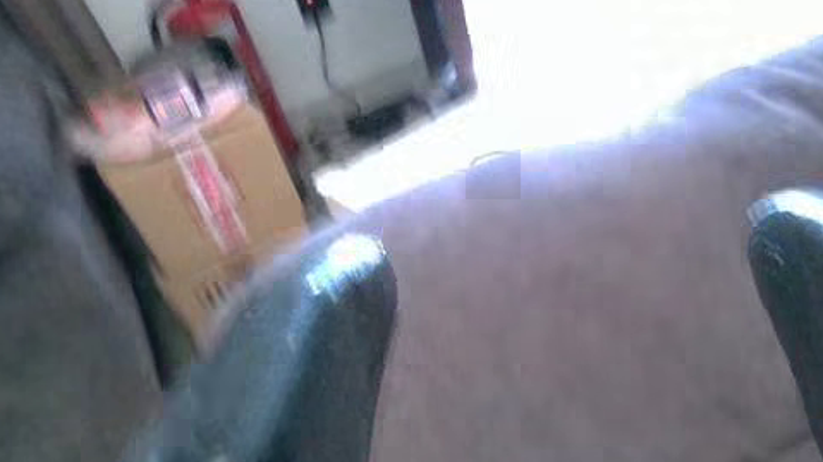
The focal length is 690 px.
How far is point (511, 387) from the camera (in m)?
0.36
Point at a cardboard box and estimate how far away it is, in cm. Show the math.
Position in the image: (217, 196)
Edge pixels: (134, 224), (283, 162)
Span in pixels = √((283 − 134)² + (224 − 162)²) = 161 px
True span ≈ 22.4 cm
Distance from the camera = focal length × true span ÷ span in pixels = 690 × 22.4 ÷ 161 = 96.0 cm
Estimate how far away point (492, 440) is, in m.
0.35
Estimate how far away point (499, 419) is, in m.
0.36
